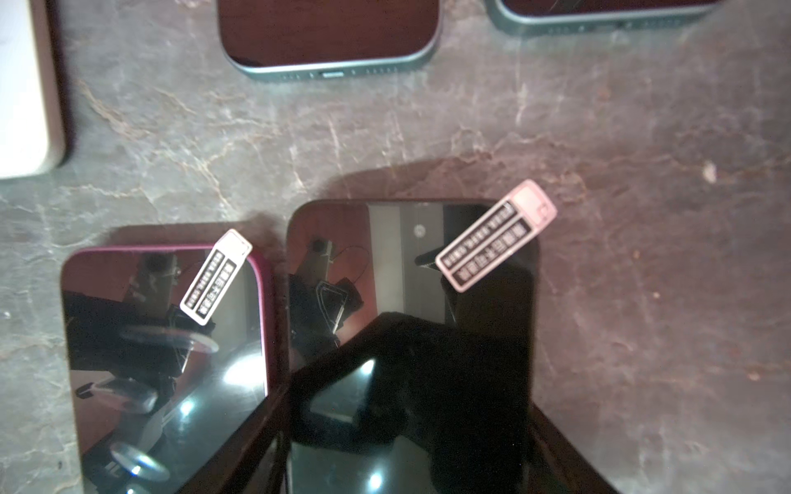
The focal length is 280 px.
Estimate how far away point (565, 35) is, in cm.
8.8
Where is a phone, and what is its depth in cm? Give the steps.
Location: (528, 17)
Endpoints: (490, 17), (699, 17)
Apparent size = 699 − 490 = 209 px
True size ≈ 6.2 cm
Distance = focal length × true size ÷ apparent size = 280 × 6.2 ÷ 209 = 8.3 cm
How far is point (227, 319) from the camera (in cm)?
8.9
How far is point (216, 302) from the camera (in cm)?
8.9
